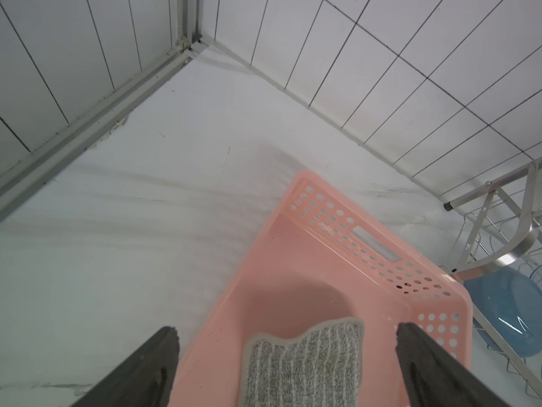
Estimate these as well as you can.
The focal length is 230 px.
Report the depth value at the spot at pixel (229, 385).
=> 22.2 cm
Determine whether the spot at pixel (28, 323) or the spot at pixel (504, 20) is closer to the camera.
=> the spot at pixel (28, 323)
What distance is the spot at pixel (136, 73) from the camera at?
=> 35.8 cm
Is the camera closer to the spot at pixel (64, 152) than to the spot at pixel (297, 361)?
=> no
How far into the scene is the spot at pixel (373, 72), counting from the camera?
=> 36.3 cm
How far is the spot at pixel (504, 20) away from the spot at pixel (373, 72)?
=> 15.3 cm
